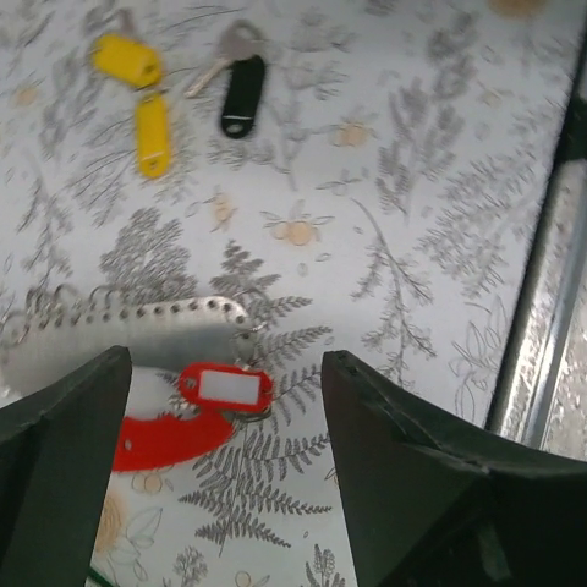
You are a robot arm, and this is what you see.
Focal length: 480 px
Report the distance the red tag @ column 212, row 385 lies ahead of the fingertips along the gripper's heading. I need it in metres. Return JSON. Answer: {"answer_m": 0.041}
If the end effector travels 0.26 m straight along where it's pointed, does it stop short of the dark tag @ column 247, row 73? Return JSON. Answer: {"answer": false}
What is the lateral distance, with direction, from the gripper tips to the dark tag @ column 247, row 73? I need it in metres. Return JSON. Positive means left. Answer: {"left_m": -0.011}
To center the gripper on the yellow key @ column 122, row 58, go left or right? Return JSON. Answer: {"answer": "left"}
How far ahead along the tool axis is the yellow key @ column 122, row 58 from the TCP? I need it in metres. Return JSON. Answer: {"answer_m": 0.201}
